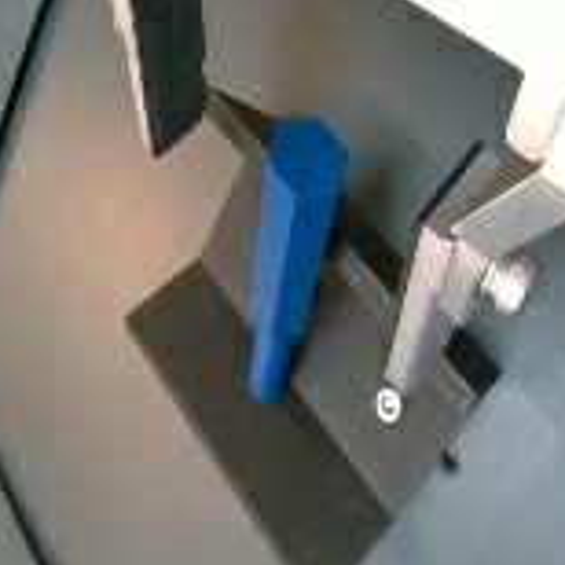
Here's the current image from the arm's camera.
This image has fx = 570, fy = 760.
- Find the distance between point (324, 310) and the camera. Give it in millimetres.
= 231
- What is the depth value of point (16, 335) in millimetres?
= 334
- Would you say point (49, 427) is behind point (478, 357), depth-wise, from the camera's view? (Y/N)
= Y
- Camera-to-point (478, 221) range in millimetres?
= 95
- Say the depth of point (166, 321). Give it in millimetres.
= 243
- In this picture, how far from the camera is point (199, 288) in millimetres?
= 254
